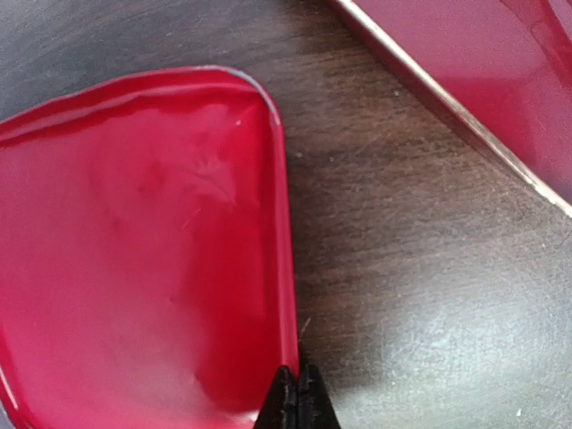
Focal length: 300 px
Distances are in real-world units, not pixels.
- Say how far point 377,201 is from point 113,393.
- 12.9 centimeters
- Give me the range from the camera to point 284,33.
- 8.5 centimeters
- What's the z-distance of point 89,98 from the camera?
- 8.9 centimeters
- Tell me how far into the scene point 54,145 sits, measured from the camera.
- 9.1 centimeters
